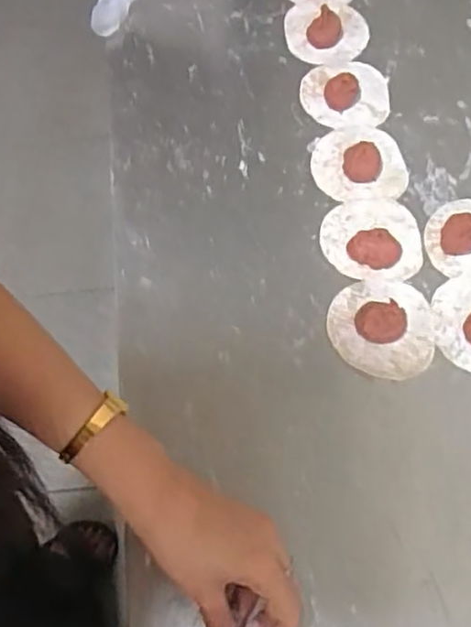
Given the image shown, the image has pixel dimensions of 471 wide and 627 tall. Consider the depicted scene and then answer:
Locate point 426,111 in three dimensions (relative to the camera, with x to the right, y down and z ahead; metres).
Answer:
(0.178, -0.190, 0.624)

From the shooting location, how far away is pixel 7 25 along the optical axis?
1845 millimetres

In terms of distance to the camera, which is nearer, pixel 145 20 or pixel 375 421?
pixel 375 421

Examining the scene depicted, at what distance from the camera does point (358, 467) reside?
1.662ft

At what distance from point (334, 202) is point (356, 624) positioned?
32.1 centimetres

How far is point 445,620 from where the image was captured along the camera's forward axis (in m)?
0.48

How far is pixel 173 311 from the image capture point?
0.55 m

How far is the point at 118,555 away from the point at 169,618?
0.76 meters

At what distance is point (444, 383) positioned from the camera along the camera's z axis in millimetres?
535

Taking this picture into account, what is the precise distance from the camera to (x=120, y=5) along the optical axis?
65.7cm

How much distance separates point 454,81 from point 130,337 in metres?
0.40

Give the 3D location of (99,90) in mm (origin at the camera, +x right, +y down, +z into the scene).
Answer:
(-361, -594, 1698)

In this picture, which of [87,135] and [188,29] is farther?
[87,135]

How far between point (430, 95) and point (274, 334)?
0.945ft

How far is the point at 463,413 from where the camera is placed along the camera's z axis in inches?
20.76

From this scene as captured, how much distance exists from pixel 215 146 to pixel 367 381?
0.817ft

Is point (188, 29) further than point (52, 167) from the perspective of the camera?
No

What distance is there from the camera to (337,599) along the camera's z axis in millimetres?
478

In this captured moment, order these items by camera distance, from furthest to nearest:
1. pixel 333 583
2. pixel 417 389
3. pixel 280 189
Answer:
pixel 280 189 → pixel 417 389 → pixel 333 583

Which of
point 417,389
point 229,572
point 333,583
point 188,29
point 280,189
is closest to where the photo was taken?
point 229,572

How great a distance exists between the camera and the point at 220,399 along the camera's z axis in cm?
51.9

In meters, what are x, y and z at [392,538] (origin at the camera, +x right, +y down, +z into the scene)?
(0.106, 0.152, 0.492)

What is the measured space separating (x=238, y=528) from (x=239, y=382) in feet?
0.41
